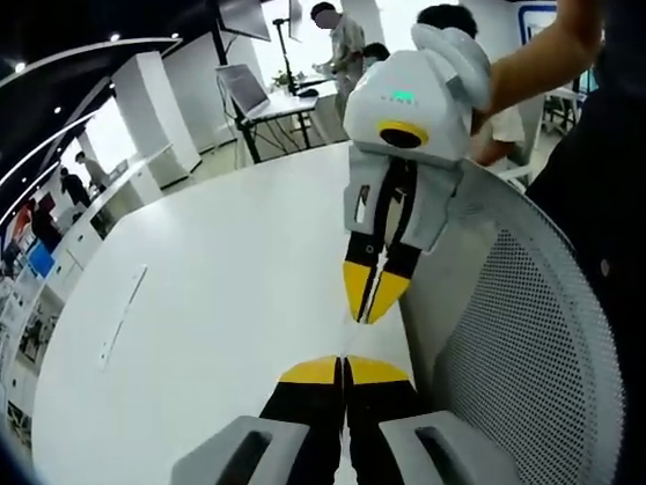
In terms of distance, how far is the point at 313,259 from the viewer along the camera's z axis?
39.7cm

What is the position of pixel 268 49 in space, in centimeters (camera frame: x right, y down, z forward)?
(-99.9, -329.3, 317.9)

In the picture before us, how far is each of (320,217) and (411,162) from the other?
32.6 centimetres

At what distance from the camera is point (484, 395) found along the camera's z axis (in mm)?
170

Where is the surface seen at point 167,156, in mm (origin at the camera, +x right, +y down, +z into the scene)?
(-2729, -1476, 3476)

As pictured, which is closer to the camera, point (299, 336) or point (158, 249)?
point (299, 336)

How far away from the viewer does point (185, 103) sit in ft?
12.144

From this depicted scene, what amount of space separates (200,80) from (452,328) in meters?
5.168

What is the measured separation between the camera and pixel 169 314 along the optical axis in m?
0.382

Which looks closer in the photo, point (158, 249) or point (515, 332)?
point (515, 332)

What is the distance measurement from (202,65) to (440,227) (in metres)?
5.152

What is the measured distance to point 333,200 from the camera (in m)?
0.508

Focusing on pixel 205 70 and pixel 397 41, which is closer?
pixel 397 41

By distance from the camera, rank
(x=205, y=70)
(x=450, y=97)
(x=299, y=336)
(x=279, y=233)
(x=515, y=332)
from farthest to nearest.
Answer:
(x=205, y=70) → (x=279, y=233) → (x=299, y=336) → (x=515, y=332) → (x=450, y=97)

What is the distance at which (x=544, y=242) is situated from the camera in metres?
0.139

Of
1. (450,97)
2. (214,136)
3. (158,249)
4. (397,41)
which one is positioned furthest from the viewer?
(214,136)

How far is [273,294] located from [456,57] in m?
0.357

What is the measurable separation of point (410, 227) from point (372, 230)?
0.091 feet

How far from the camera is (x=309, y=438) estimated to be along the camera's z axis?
0.052 metres

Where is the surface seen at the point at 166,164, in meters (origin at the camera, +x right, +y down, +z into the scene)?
(-2.799, -1.362, 3.569)

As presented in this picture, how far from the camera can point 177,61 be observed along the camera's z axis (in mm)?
3139

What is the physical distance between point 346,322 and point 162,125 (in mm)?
4549

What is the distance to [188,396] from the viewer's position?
256 mm
